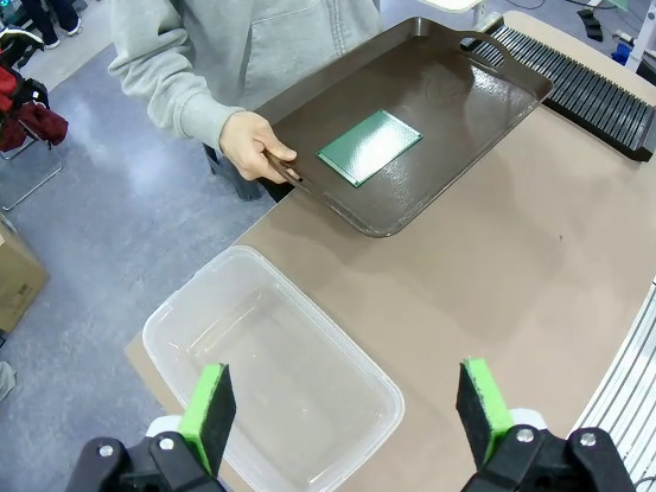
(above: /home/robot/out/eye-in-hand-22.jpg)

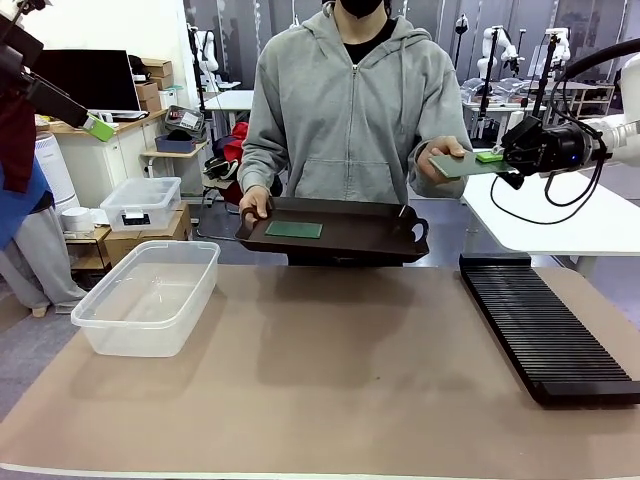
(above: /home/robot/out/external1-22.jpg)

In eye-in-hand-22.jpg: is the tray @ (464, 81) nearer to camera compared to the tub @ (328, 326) No.
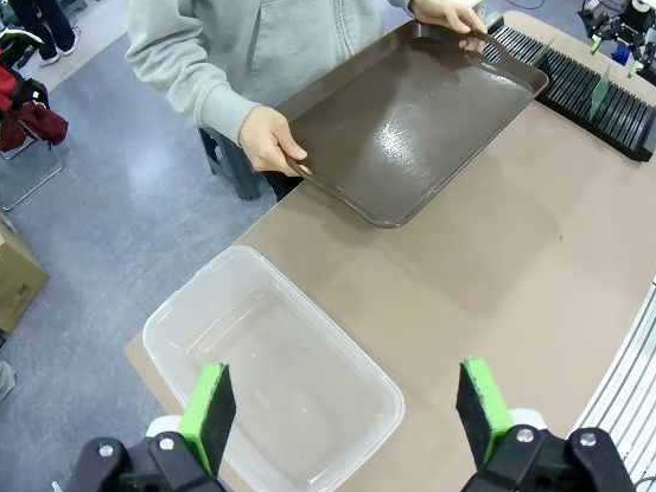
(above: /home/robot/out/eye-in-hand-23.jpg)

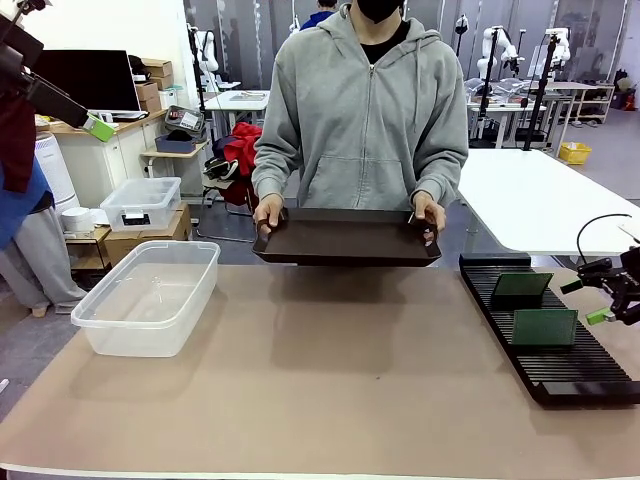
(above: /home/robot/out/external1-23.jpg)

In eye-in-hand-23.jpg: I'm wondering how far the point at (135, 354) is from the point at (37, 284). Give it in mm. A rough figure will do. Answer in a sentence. A straight line from the point at (37, 284) to the point at (135, 354) would be 1492 mm long.
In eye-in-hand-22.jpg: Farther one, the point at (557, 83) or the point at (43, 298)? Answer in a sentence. Of the point at (557, 83) and the point at (43, 298), the camera is farther from the point at (43, 298).
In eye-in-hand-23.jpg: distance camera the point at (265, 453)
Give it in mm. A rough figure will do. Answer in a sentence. The point at (265, 453) is at a depth of 540 mm.
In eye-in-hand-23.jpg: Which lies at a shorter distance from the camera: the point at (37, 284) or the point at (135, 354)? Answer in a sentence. Between the point at (37, 284) and the point at (135, 354), the one that comes first in depth is the point at (135, 354).
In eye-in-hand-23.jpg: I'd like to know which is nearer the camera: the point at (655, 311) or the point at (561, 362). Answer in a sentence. Comparing the point at (655, 311) with the point at (561, 362), the nearer to the camera is the point at (561, 362).
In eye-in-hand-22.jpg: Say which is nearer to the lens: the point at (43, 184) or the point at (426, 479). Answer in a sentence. Looking at the point at (43, 184) and the point at (426, 479), the camera sits closer to the point at (426, 479).
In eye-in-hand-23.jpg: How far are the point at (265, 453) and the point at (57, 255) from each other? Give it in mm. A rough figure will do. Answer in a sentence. The vector from the point at (265, 453) to the point at (57, 255) has a length of 1788 mm.
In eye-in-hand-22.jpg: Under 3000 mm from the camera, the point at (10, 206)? Yes.
